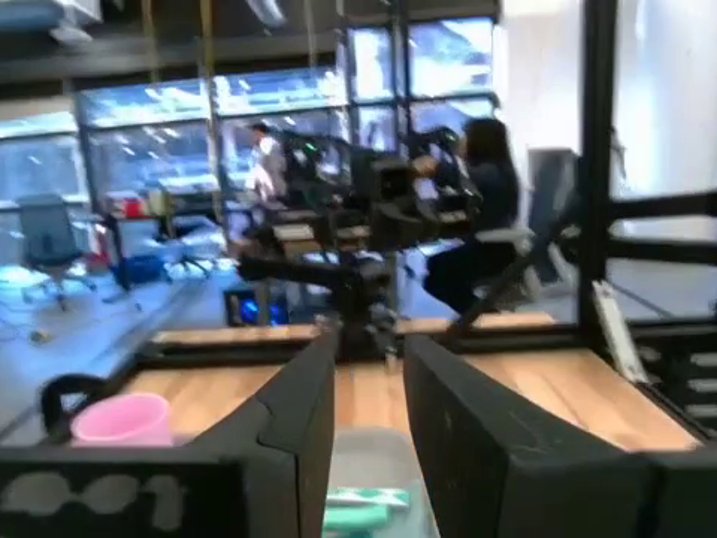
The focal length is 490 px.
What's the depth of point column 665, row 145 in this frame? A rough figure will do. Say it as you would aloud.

Three hundred ninety-four centimetres

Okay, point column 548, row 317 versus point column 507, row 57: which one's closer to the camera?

Point column 548, row 317

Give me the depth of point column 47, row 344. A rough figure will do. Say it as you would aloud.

Three hundred forty-five centimetres

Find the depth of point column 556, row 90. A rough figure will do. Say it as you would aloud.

Four hundred nine centimetres

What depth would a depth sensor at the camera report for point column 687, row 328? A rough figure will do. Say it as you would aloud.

Eighty centimetres

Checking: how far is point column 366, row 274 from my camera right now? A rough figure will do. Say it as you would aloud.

Seventy-five centimetres

